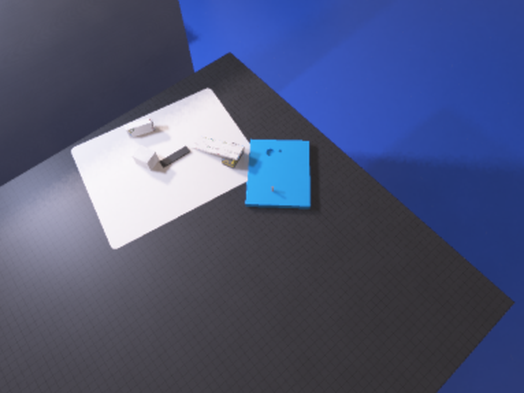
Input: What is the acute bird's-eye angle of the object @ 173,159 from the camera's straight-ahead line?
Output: Around 55°.
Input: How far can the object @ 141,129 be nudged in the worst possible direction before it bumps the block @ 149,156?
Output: Around 0.067 metres.
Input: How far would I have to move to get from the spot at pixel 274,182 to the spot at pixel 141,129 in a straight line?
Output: Around 0.415 metres.
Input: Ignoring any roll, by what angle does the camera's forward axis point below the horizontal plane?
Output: Around 63°.
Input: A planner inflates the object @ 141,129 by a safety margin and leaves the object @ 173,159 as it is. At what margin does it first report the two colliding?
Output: Around 0.103 metres.
